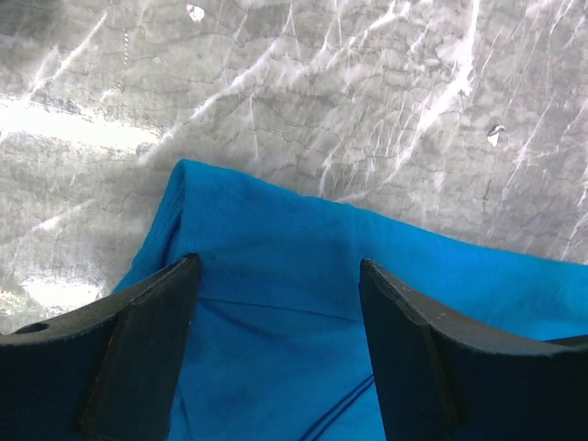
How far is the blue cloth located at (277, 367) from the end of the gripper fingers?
2.2 inches.
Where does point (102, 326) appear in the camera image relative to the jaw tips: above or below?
Below.
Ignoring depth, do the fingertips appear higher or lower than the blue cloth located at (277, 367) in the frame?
Higher.
